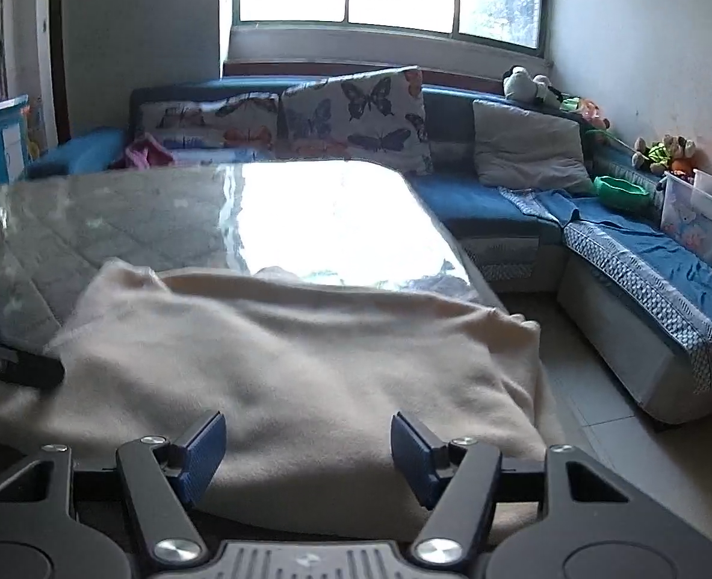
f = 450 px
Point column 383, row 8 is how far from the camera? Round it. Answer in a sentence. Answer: The depth is 243 cm.
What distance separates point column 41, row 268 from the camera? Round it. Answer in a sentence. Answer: I'd say 32 cm.
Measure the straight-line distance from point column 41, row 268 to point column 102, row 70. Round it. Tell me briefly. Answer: Estimated: 193 cm.
